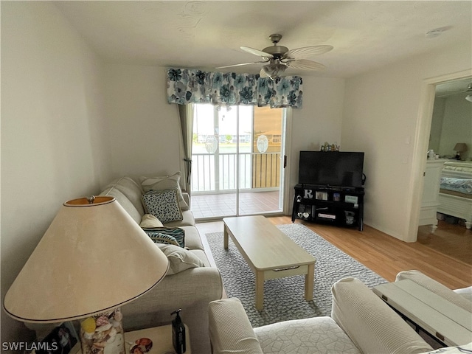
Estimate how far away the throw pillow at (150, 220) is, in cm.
230.2
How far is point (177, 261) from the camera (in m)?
1.35
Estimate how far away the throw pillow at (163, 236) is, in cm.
175.4
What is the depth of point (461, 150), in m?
5.23
